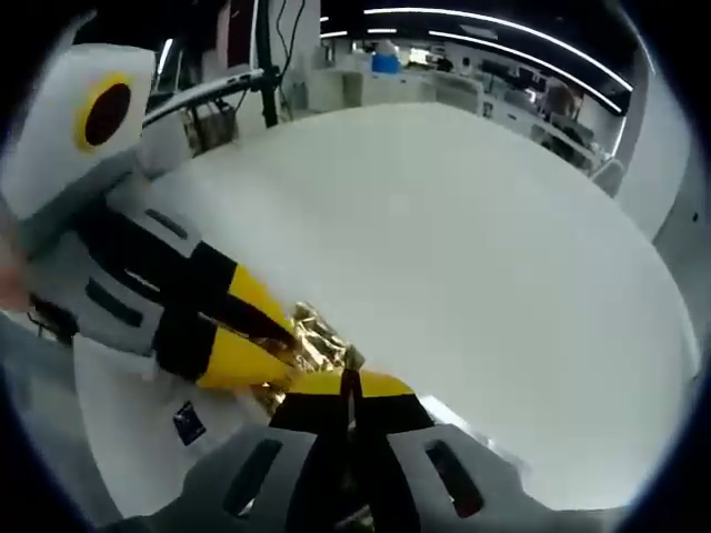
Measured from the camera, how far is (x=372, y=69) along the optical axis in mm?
2007

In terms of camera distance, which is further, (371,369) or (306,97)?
(306,97)

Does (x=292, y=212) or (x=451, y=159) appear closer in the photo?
(x=292, y=212)

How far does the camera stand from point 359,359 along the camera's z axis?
0.422 feet

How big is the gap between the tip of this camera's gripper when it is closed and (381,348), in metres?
0.012

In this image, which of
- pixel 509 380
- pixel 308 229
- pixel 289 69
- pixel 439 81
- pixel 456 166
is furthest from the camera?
pixel 289 69

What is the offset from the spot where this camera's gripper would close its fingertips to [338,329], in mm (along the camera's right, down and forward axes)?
(-20, -17, 15)

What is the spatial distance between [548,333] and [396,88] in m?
2.599

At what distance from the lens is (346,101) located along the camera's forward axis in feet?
8.376

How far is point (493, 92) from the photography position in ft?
7.969

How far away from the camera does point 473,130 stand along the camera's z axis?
18.74 inches

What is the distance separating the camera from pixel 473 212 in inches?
8.91

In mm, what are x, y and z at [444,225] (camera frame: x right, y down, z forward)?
(88, -40, 208)

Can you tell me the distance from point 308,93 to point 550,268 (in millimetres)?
3554

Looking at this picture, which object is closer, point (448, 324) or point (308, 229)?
point (448, 324)

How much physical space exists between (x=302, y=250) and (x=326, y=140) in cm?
25.5

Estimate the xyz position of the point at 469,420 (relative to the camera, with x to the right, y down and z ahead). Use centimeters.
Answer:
(6.7, 8.8, 10.2)

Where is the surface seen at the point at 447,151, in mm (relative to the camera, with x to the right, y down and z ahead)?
(160, -196, 339)

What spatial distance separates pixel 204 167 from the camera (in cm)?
30.4

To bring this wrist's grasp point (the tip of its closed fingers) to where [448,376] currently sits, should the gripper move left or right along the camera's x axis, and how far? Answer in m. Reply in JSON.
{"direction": "right", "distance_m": 0.046}

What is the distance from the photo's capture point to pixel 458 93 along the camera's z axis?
1.278m

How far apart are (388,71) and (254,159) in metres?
2.711

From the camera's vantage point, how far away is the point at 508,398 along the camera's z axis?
0.352 feet

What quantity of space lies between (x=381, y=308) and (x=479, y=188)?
22.6 centimetres

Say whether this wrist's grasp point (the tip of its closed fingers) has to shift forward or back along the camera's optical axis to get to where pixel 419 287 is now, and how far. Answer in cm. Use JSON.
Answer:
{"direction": "forward", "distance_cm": 3.6}

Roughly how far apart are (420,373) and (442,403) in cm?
2.3

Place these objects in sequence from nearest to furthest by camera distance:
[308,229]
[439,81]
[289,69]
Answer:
[308,229]
[439,81]
[289,69]
